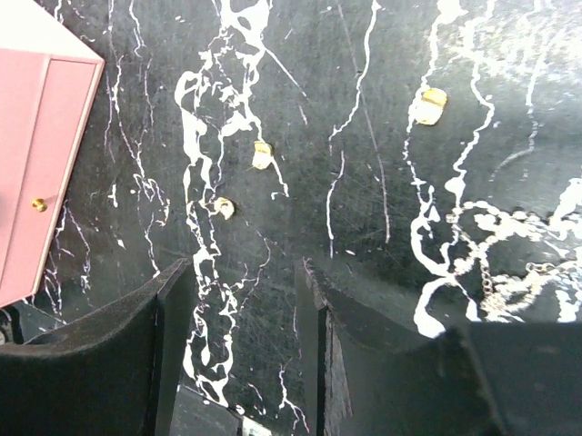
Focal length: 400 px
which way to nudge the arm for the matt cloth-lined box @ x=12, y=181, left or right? The side of the gripper that the matt cloth-lined box is on is the left.
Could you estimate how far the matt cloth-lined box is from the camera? The matt cloth-lined box appears at a camera distance of 252 mm.
